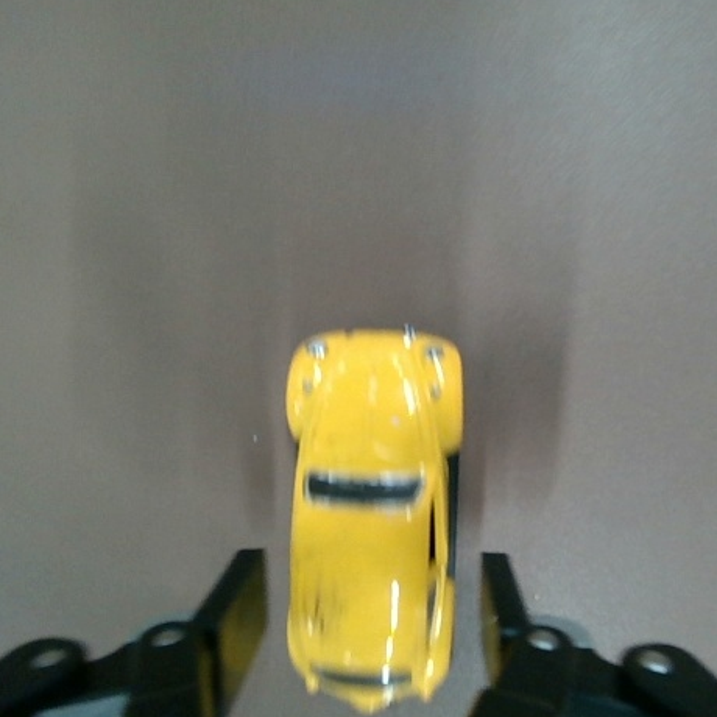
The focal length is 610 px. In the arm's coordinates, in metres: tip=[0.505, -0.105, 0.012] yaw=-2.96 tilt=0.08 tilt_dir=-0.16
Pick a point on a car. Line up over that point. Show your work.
Car: pixel (374, 395)
Where the gripper would land: (375, 582)
Gap right in the image: about 0.004 m
Gap up in the image: about 0.055 m
Image right, in the arm's axes = (cos(yaw), sin(yaw)) = (cos(-2.96), sin(-2.96)) = (-0.984, -0.181)
Image up, in the arm's axes = (-sin(yaw), cos(yaw)) = (0.181, -0.984)
Move = gap right * image right + gap up * image up = 0.004 * (-0.984, -0.181) + 0.055 * (0.181, -0.984) = (0.006, -0.055) m
New position = tip + move = (0.505, -0.105) + (0.006, -0.055) = (0.511, -0.160) m
Distance to move = sqrt(0.006^2 + (-0.055)^2) = 0.055 m
Lined up to begin with (within 0.02 m)? 0.055 >= 0.02, so no
